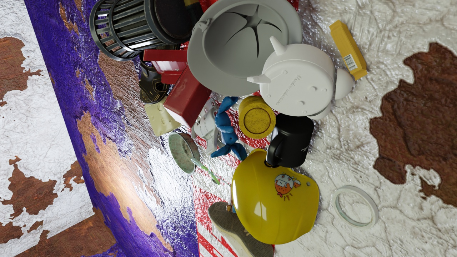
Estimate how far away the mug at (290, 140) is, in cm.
65.5
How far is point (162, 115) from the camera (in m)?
1.026
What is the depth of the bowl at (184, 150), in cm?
110.3
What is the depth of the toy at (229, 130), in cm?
82.2
